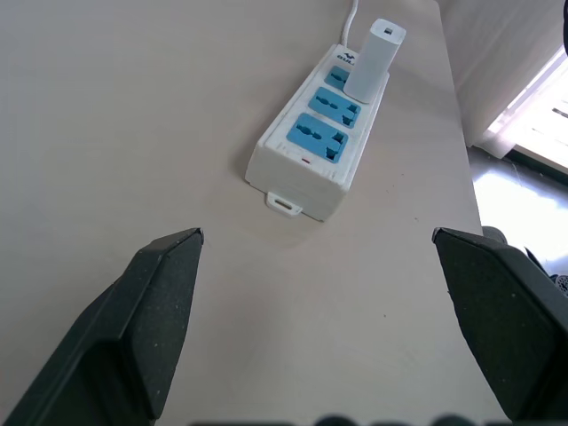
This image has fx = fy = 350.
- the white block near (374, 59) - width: 2.1 cm
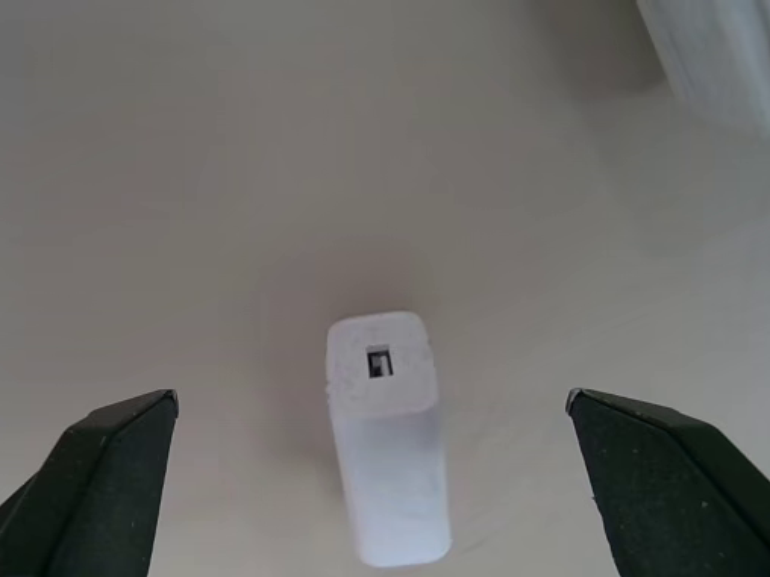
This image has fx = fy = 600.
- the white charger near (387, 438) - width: 2.0 cm
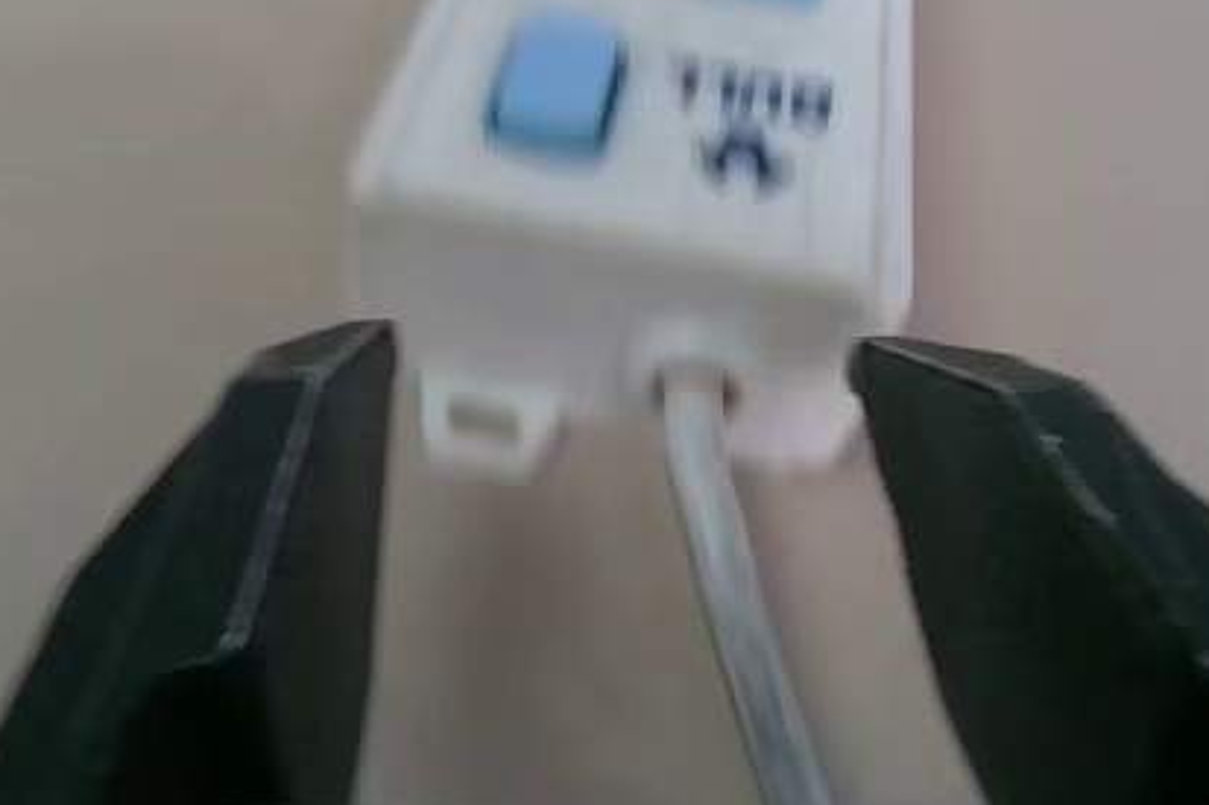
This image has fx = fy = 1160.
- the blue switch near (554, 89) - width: 1.3 cm
